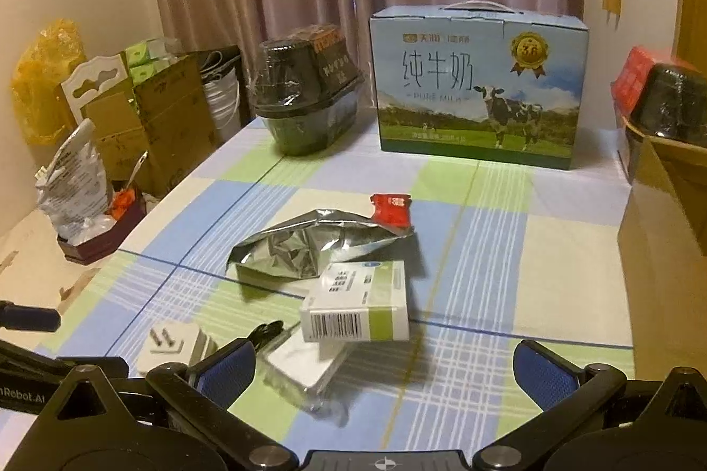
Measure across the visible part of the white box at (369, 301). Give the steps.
Physical span ≈ 6.7 cm
Opposite edges: (303, 303), (406, 300)
Span in pixels = √((406 − 303)² + (303 − 300)²) = 103 px
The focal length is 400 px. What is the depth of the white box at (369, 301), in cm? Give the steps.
Distance from the camera = focal length × physical span ÷ span in pixels = 400 × 6.7 ÷ 103 = 26.0 cm
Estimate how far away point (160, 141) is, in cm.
103.2
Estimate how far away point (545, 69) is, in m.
0.408
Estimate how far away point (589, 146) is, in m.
0.536
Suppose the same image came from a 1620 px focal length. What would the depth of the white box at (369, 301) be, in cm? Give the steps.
Distance from the camera = focal length × physical span ÷ span in pixels = 1620 × 6.7 ÷ 103 = 105.4 cm
